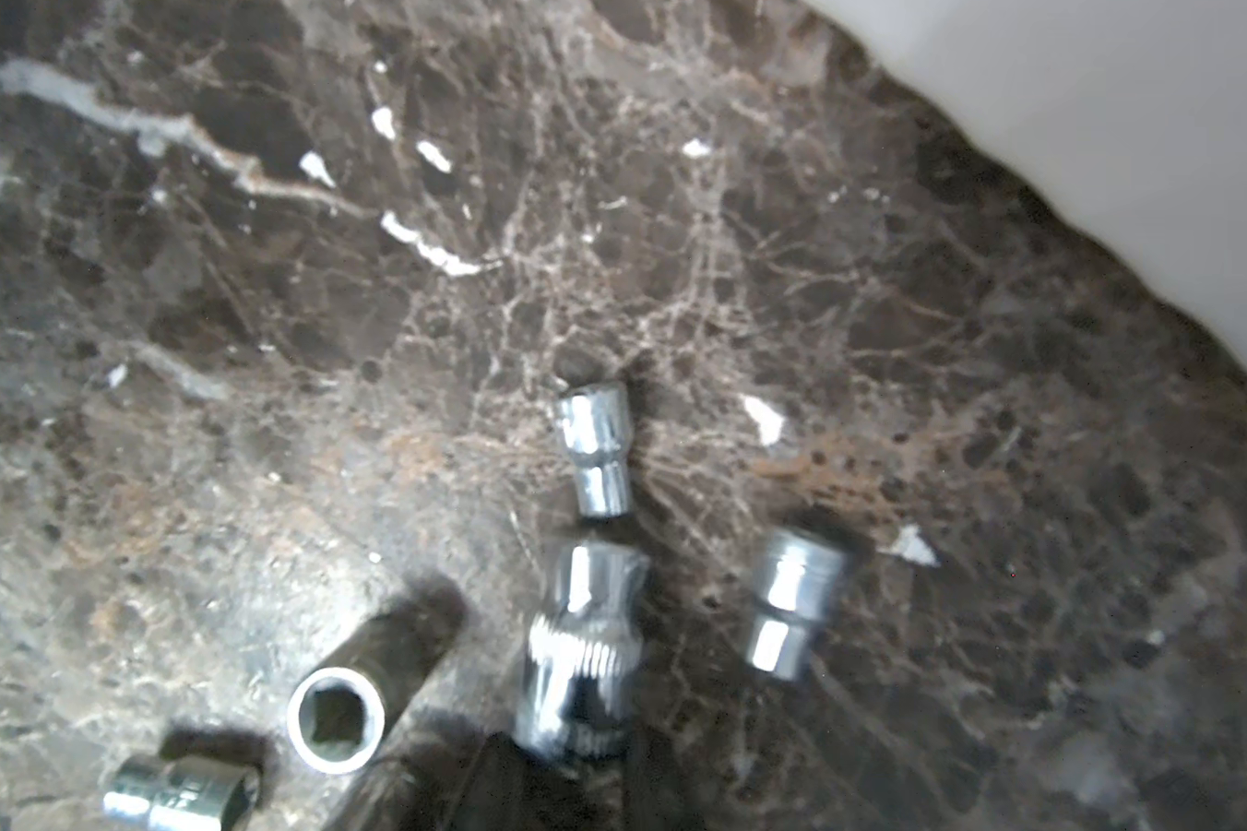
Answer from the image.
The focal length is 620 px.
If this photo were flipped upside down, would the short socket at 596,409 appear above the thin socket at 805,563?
No
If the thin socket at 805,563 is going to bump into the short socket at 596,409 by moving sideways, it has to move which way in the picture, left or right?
Left
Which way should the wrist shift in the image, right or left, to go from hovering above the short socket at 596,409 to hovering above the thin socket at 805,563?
Right
